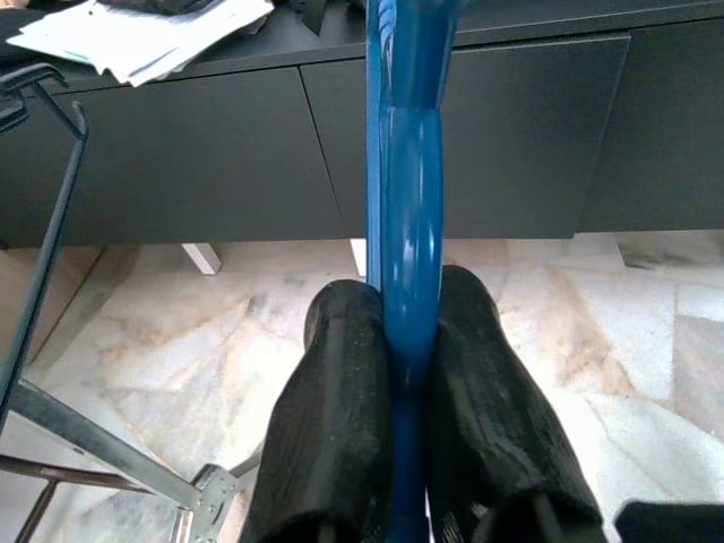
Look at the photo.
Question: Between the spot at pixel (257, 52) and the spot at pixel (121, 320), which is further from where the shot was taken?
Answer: The spot at pixel (121, 320).

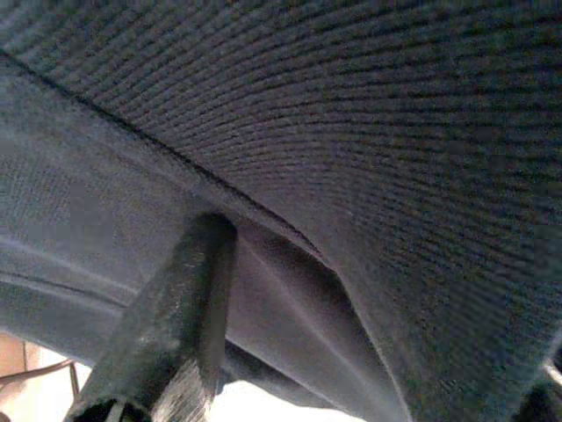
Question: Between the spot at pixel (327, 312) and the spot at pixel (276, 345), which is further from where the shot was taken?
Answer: The spot at pixel (276, 345).

